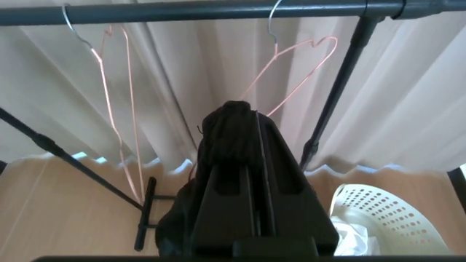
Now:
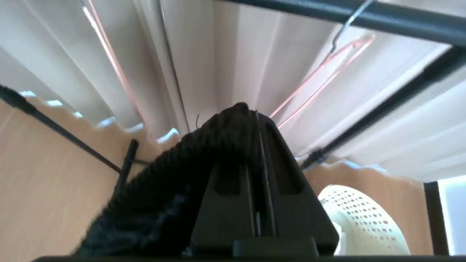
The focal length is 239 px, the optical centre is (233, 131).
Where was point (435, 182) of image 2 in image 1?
[458, 168]
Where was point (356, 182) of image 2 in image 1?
[376, 183]
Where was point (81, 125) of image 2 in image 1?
[104, 169]
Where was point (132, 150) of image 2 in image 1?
[151, 186]
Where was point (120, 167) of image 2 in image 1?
[142, 205]
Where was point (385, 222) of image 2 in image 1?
[411, 215]
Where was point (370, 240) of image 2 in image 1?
[402, 239]
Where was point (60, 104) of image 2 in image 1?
[85, 155]
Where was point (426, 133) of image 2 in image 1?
[425, 117]
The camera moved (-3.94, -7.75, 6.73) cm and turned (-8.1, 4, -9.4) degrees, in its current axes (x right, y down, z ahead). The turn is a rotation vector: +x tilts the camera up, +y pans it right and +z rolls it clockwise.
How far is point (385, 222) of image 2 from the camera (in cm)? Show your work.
Same point in image 1: (411, 215)
Lens distortion: small
Without the rotation = (411, 215) rotated by (8.1, -4, 9.4) degrees = (368, 200)
Parallax in y = 200 - 222 = -22 px
Pixels from centre = 200 - 131 = 69 px
Depth = (focal length × move down - pixels from centre × move ahead) / parallax = (239 × (-7.75) - 69 × 6.73) / (-22) = (-1852.25 - 464.37) / (-22) = -2316.62 / (-22) = 105.3 cm
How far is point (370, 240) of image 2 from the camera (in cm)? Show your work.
Same point in image 1: (402, 239)
Lens distortion: small
Without the rotation = (402, 239) rotated by (8.1, -4, 9.4) degrees = (355, 219)
Parallax in y = 219 - 240 = -21 px
Pixels from centre = 219 - 131 = 88 px
Depth = (focal length × move down - pixels from centre × move ahead) / parallax = (239 × (-7.75) - 88 × 6.73) / (-21) = (-1852.25 - 592.24) / (-21) = -2444.49 / (-21) = 116.4 cm
